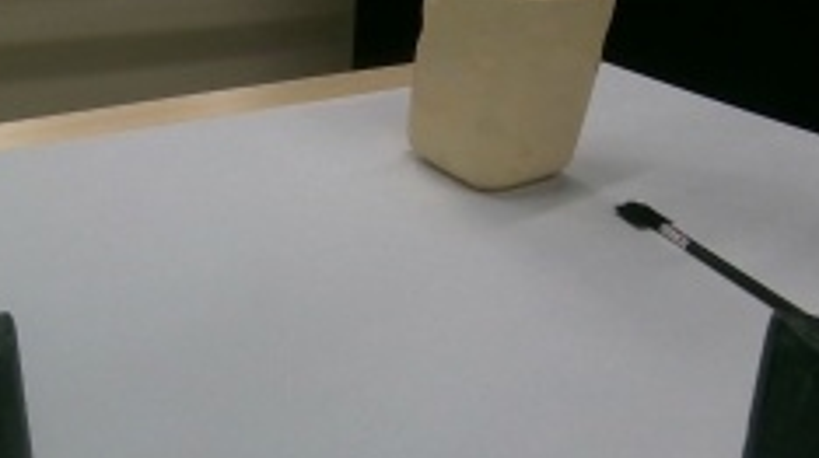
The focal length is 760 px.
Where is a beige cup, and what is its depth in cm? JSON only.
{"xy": [516, 19], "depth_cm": 38.1}
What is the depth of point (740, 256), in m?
0.393
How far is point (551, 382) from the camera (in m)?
0.292
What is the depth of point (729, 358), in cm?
31.4
